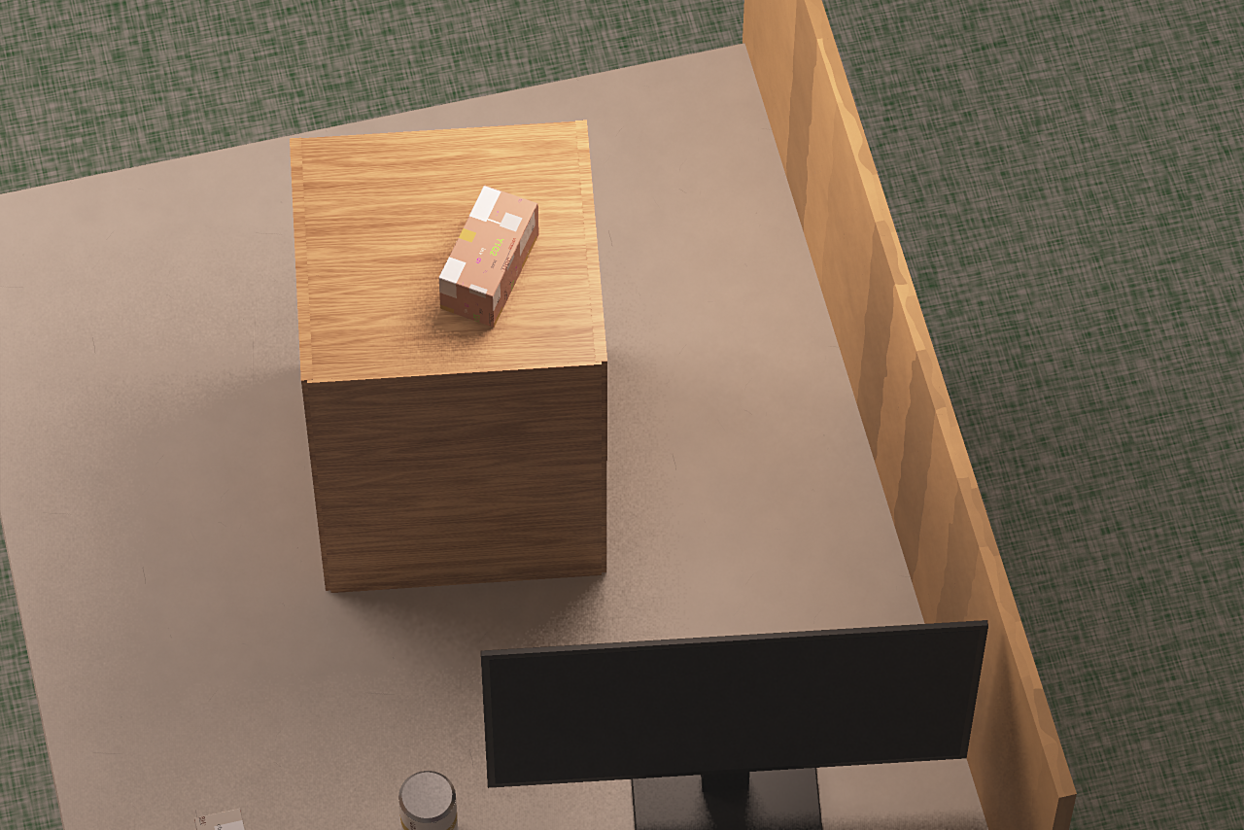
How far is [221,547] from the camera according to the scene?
5549 mm

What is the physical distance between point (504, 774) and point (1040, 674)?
1371 millimetres

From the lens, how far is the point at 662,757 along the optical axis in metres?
5.265

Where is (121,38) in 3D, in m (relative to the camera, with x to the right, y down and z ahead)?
(-0.762, -0.574, 6.955)

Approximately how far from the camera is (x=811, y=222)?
5700mm

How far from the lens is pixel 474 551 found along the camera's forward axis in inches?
214.68

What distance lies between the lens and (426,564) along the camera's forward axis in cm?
547.2

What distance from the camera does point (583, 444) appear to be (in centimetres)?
524.2

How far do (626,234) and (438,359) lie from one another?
2.407 ft

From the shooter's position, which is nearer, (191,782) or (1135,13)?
(191,782)

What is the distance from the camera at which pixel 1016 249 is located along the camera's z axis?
677.8 centimetres

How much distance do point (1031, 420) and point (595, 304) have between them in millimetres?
1646

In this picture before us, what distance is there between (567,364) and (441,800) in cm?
54.8

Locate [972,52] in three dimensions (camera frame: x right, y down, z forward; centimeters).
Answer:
(53.4, -55.1, 694.8)

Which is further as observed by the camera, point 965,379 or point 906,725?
point 965,379

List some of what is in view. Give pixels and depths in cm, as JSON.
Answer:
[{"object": "box", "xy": [489, 256], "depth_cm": 507.0}]

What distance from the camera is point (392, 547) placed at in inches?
213.70
